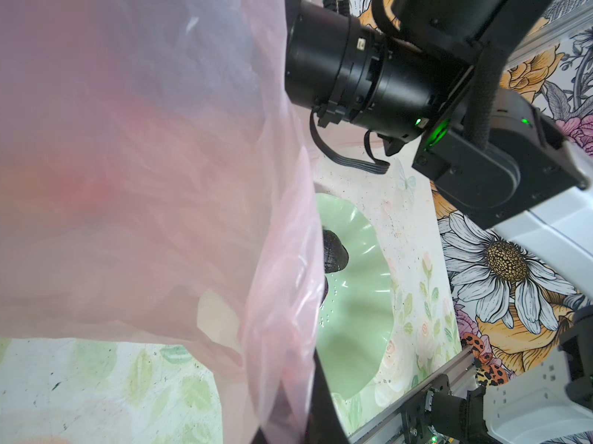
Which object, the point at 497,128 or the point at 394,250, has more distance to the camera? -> The point at 394,250
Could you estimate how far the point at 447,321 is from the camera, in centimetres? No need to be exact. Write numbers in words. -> Sixty-four centimetres
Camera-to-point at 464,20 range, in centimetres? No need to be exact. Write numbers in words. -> Twelve centimetres
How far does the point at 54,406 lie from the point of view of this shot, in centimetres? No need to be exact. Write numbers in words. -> Nineteen centimetres
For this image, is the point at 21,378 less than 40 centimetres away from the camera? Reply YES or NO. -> YES
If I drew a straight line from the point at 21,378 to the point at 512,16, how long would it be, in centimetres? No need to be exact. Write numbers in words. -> Thirty-six centimetres
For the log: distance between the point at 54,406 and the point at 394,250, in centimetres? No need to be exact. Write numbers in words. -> Fifty-three centimetres
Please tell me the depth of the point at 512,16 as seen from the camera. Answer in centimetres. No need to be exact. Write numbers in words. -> Eleven centimetres
